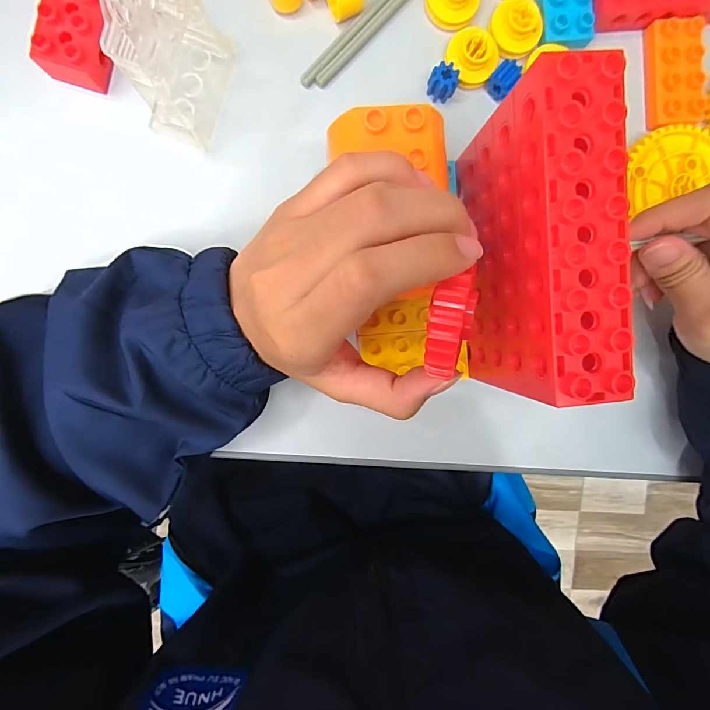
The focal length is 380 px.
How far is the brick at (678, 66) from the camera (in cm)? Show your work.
Edges: (672, 17), (674, 124)
True size ~ 6.8 cm
Size in the image = sqrt((674 - 672)**2 + (124 - 17)**2) = 107 px
Depth = focal length * true size / size in the image = 380 * 6.8 / 107 = 24.1 cm
